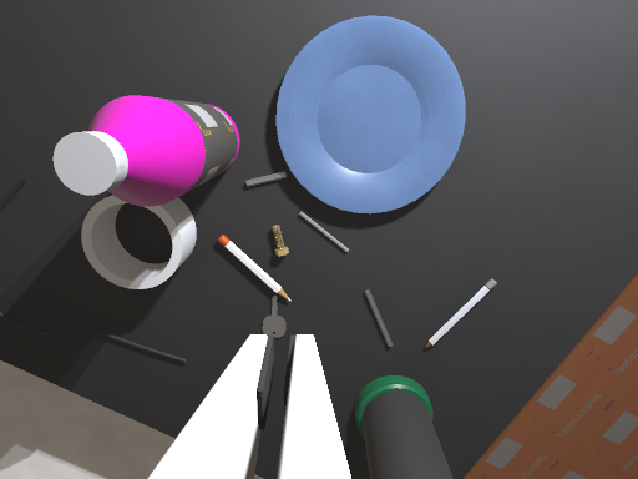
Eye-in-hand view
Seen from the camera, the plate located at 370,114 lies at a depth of 0.397 metres.
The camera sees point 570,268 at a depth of 0.447 metres.
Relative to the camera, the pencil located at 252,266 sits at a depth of 0.436 metres.
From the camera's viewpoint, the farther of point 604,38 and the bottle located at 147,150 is point 604,38.
